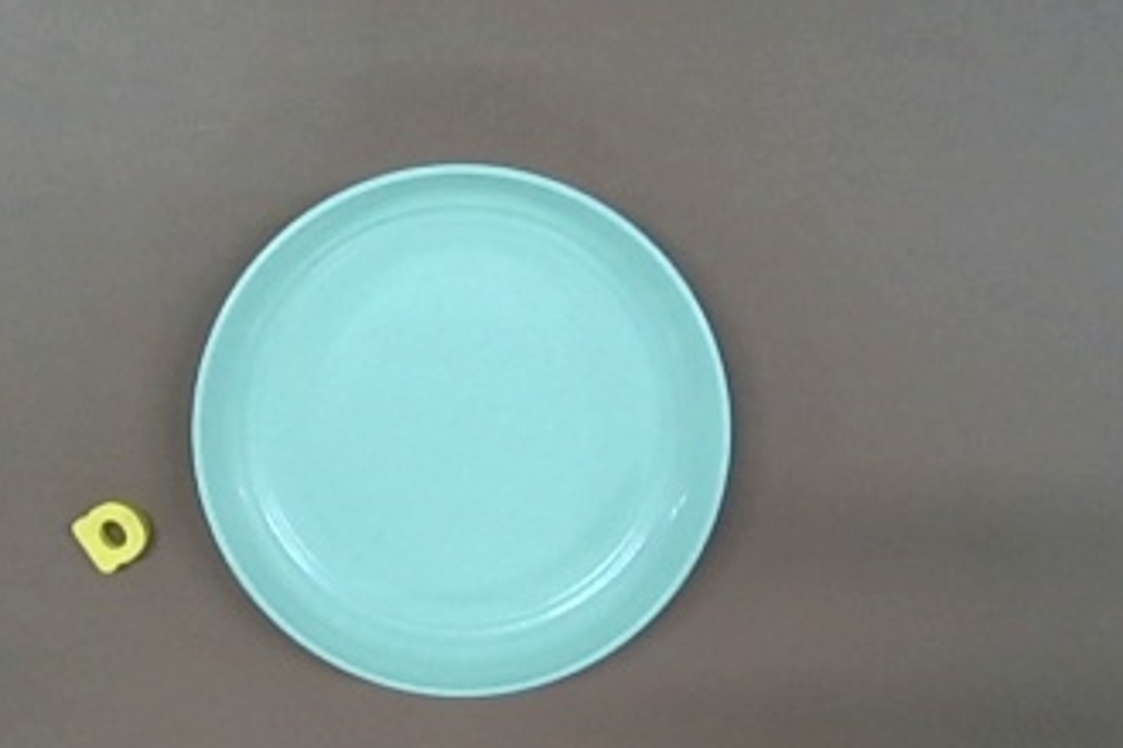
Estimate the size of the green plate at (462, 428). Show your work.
Actual size ≈ 19.9 cm
Edge pixels: (192, 430), (732, 430)
Size in pixels = 732 - 192 = 540 px
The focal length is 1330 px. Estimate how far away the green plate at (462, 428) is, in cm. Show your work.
Depth = focal length × actual size / size in pixels = 1330 × 19.9 / 540 = 49.0 cm
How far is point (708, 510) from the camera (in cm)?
49.6
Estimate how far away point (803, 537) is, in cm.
52.2
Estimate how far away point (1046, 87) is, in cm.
48.3
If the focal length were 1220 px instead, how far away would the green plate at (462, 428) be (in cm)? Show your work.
Depth = focal length × actual size / size in pixels = 1220 × 19.9 / 540 = 45.0 cm
